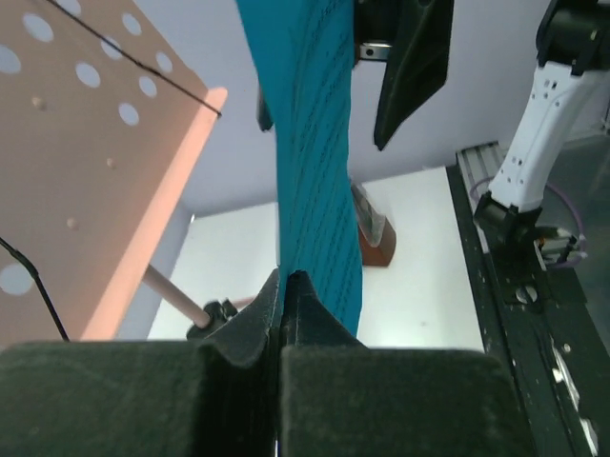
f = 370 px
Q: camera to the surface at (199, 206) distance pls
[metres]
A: 1.090 m.
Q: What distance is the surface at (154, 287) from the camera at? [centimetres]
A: 39.8 cm.
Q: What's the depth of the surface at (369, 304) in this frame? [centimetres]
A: 70.8 cm.
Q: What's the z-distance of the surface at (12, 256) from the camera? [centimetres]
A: 24.6 cm.
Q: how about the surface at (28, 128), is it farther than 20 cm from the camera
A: Yes.
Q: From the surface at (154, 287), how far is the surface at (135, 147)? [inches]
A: 5.8 in.
